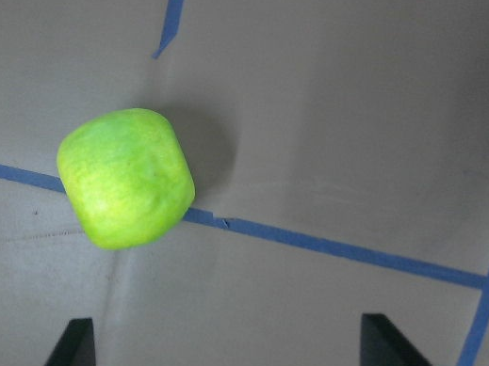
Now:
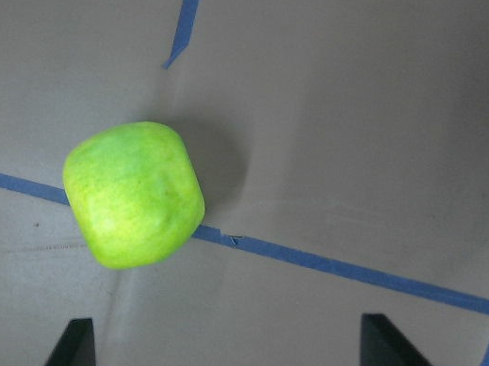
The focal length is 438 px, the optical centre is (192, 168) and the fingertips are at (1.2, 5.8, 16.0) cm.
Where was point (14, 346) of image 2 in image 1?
[17, 332]
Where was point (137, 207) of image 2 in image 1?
[127, 188]
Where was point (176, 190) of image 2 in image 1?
[165, 171]
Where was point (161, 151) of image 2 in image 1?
[150, 134]
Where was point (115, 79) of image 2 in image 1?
[106, 70]
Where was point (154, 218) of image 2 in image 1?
[143, 198]
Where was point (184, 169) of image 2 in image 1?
[172, 151]
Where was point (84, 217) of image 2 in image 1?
[77, 199]
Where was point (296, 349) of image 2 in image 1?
[290, 326]
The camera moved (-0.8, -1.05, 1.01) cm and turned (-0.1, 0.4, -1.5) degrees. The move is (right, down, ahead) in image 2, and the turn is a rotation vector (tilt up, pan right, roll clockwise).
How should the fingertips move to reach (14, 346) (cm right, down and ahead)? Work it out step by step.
In image 1: (17, 332)
Lens distortion: small
Without the rotation = (17, 332) rotated by (0.1, -0.4, 1.5) degrees = (9, 327)
Parallax in y = 327 - 346 = -19 px
Pixels from centre = 327 - 168 = 159 px
Depth = (focal length · move down - pixels from centre · move ahead) / parallax = (438 · (-1.05) - 159 · 1.01) / (-19) = (-459.9 - 160.59) / (-19) = -620.49 / (-19) = 32.7 cm
Right of the camera = (x - centre x) · depth / focal length = (14 - 192) · 32.7 / 438 = -13.3 cm
Down from the camera = (y - centre y) · depth / focal length = (346 - 168) · 32.7 / 438 = 13.3 cm
From the fingertips = (right, down, depth) - fingertips = (-13.3, 13.3, 32.7) - (1.2, 5.8, 16.0) = (-14.5, 7.5, 16.7) cm
Between the fingers? no
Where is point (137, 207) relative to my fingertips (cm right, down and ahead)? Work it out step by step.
In image 1: (127, 188)
Lens distortion: small
Without the rotation = (127, 188) rotated by (0.1, -0.4, 1.5) degrees = (123, 186)
Parallax in y = 186 - 207 = -21 px
Pixels from centre = 186 - 168 = 18 px
Depth = (focal length · move down - pixels from centre · move ahead) / parallax = (438 · (-1.05) - 18 · 1.01) / (-21) = (-459.9 - 18.18) / (-21) = -478.08 / (-21) = 22.8 cm
Right of the camera = (x - centre x) · depth / focal length = (137 - 192) · 22.8 / 438 = -2.9 cm
Down from the camera = (y - centre y) · depth / focal length = (207 - 168) · 22.8 / 438 = 2.0 cm
From the fingertips = (right, down, depth) - fingertips = (-2.9, 2.0, 22.8) - (1.2, 5.8, 16.0) = (-4.1, -3.8, 6.8) cm
Between the fingers? no
